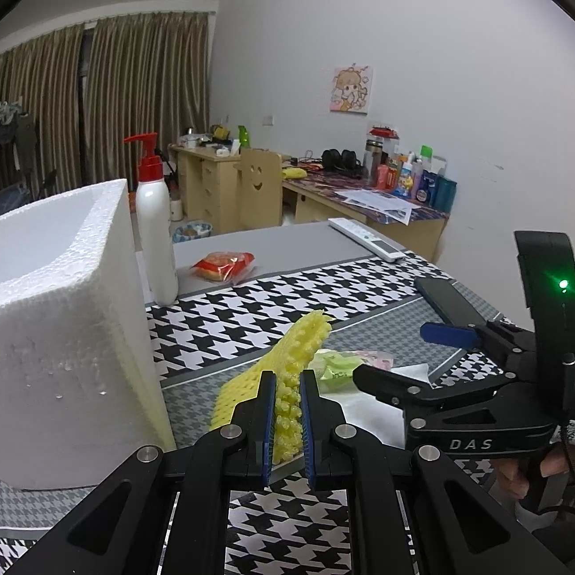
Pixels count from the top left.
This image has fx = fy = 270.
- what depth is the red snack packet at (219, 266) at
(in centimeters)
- 35.0 cm
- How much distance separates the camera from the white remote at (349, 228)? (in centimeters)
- 53.0 cm
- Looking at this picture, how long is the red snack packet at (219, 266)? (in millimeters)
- 81 mm
